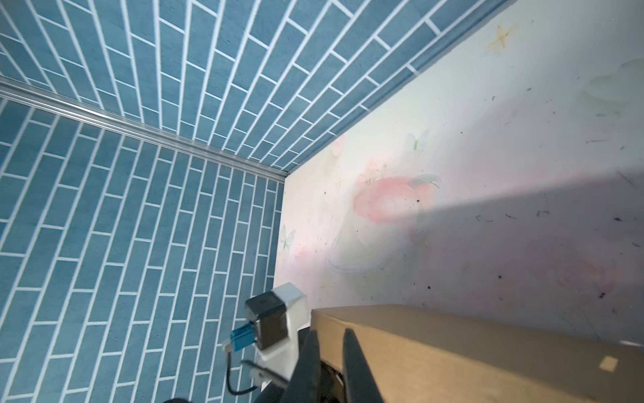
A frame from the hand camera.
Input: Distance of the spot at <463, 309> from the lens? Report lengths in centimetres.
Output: ~25.9 cm
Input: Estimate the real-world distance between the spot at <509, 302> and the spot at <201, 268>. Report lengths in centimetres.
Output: ~71.1 cm
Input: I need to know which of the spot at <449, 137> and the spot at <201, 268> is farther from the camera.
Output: the spot at <201, 268>
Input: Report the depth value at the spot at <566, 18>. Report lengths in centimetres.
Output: ~23.4 cm
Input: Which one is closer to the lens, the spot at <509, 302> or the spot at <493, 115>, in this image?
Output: the spot at <509, 302>
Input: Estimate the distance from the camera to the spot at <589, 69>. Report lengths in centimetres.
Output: ~21.2 cm
